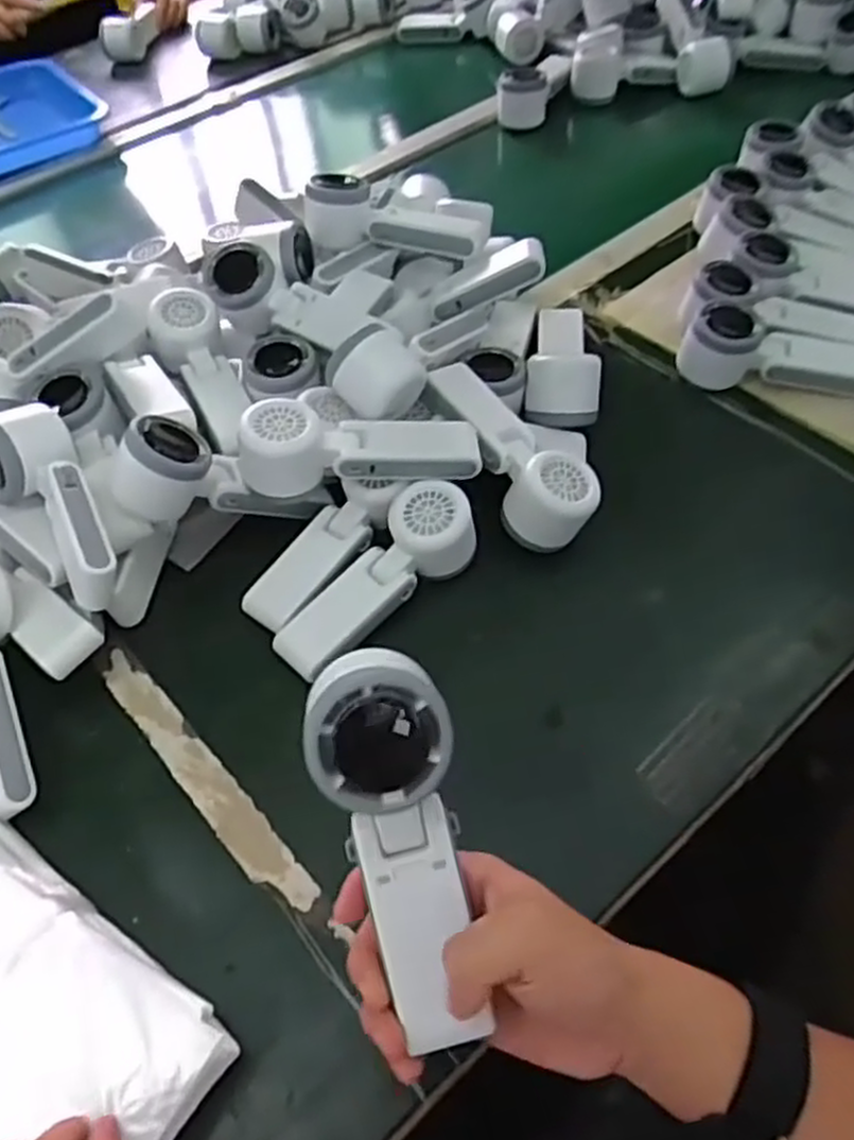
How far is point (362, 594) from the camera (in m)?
0.545
